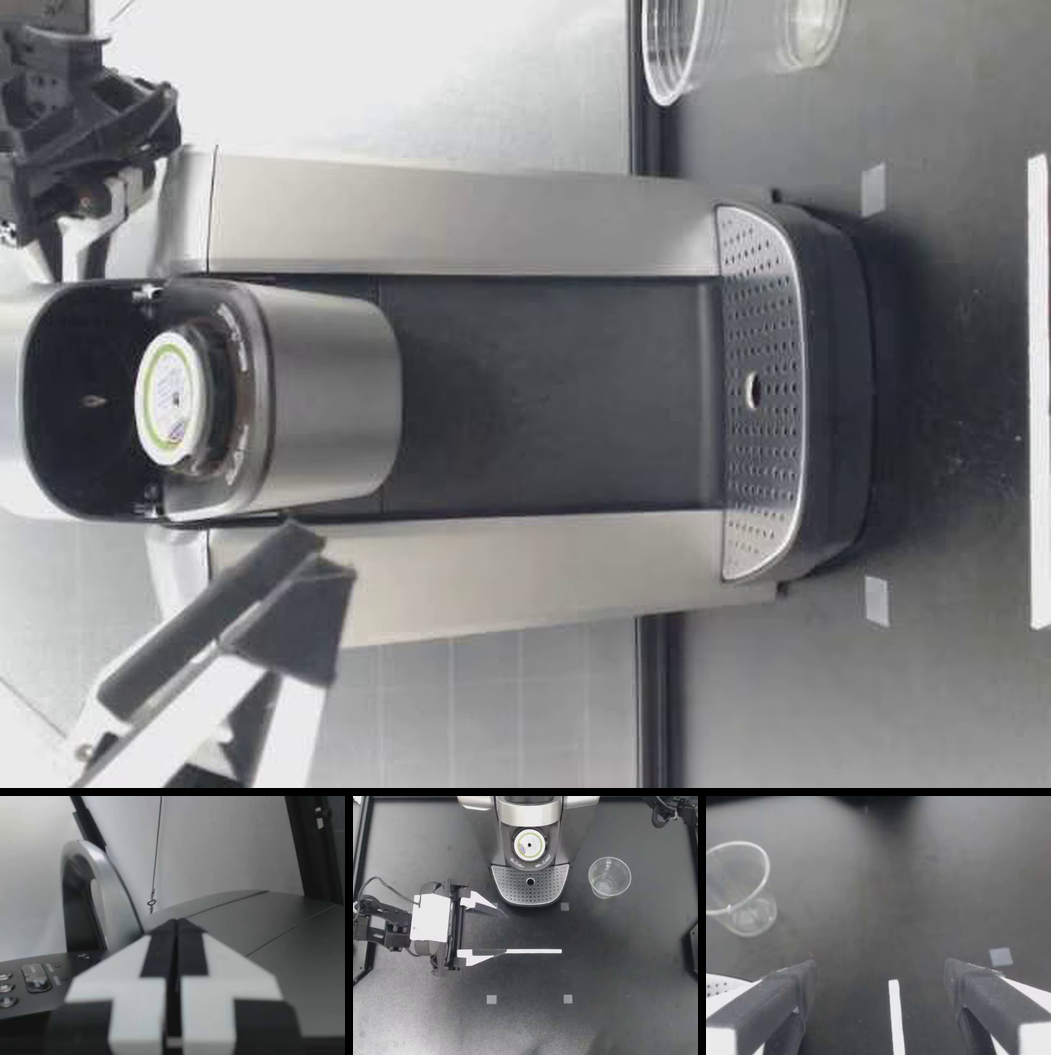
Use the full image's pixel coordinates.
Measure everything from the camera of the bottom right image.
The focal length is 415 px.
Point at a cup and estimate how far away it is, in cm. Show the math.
Position in the image: (729, 887)
Edge pixels: (717, 920), (756, 844)
Size in pixels = sqrt((756 - 717)**2 + (920 - 844)**2) = 85 px
Actual size ~ 8.7 cm
Distance = focal length * actual size / size in pixels = 415 * 8.7 / 85 = 42.5 cm
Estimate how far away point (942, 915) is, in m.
0.427
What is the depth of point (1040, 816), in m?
0.476
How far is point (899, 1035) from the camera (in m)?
0.370
